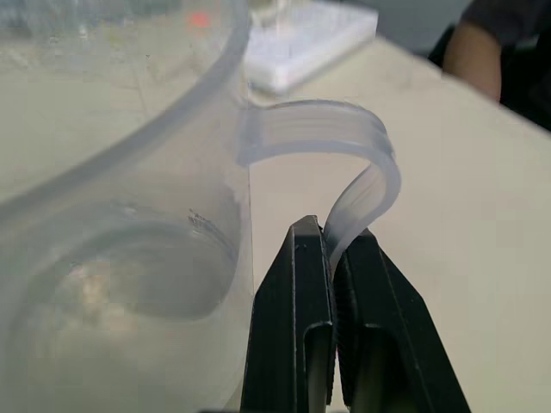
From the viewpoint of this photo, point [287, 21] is 0.37 m away.
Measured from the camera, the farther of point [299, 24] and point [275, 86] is point [299, 24].
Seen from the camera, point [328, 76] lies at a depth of 0.34 m.
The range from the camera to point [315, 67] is 0.34 m.
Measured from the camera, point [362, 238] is 0.07 m away.
